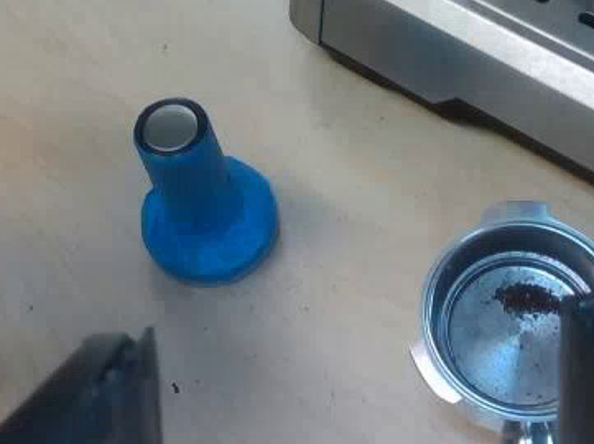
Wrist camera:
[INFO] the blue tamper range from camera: 34.3 centimeters.
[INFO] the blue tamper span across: 4.6 centimeters.
